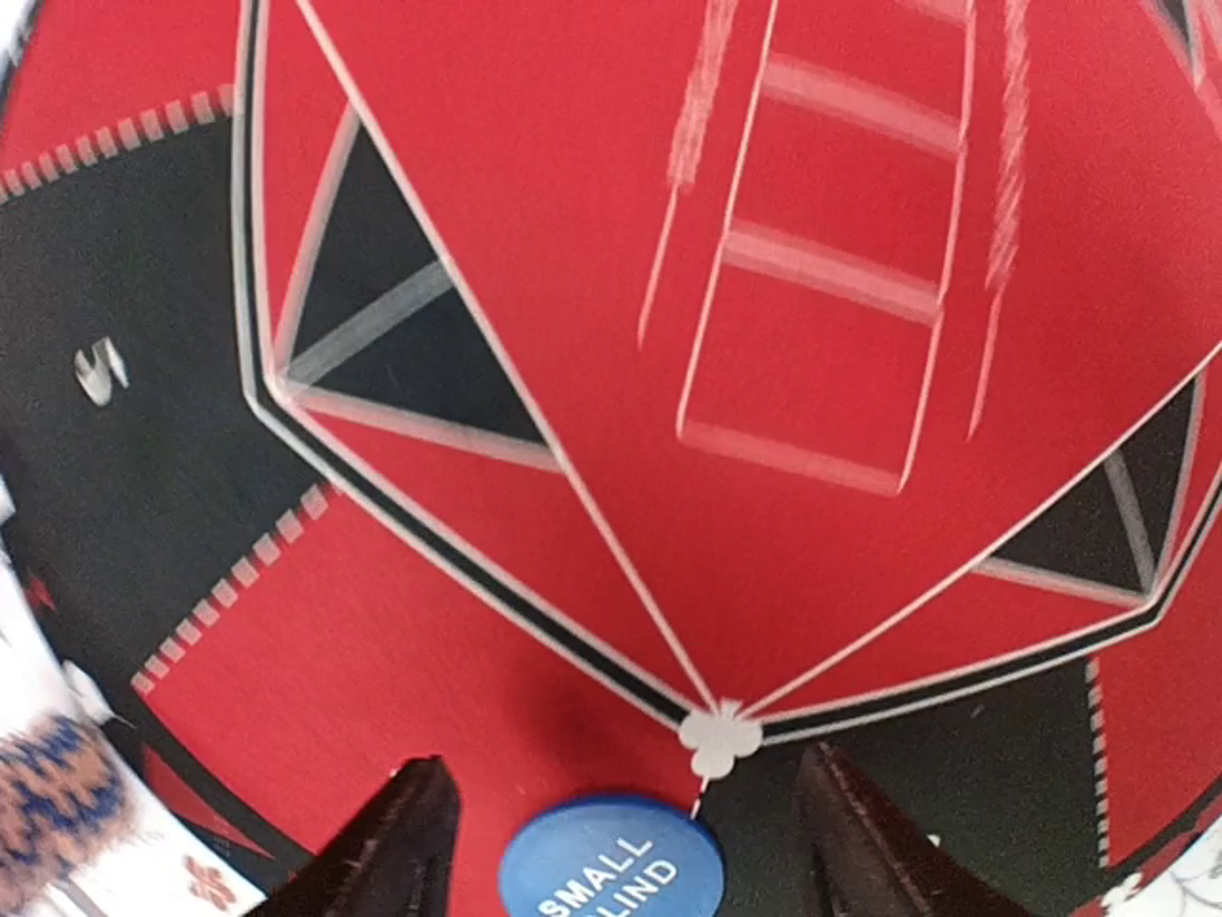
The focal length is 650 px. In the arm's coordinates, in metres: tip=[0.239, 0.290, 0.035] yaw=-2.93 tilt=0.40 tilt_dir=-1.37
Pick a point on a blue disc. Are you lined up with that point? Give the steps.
Blue disc: at (600, 854)
Where the gripper would land: (621, 720)
Gap right in the image ~ -0.005 m
Gap up in the image ~ -0.031 m
Image right, in the arm's axes = (cos(yaw), sin(yaw)) = (cos(-2.93), sin(-2.93)) = (-0.978, -0.210)
Image up, in the arm's axes = (-sin(yaw), cos(yaw)) = (0.210, -0.978)
Move = gap right * image right + gap up * image up = -0.005 * (-0.978, -0.210) + (-0.031) * (0.210, -0.978) = (-0.002, 0.031) m
Target = tip + move = (0.239, 0.290) + (-0.002, 0.031) = (0.237, 0.321) m
Distance to move = sqrt((-0.002)**2 + 0.031**2) = 0.031 m
Lined up (within 0.02 m)? 0.031 >= 0.02, so no
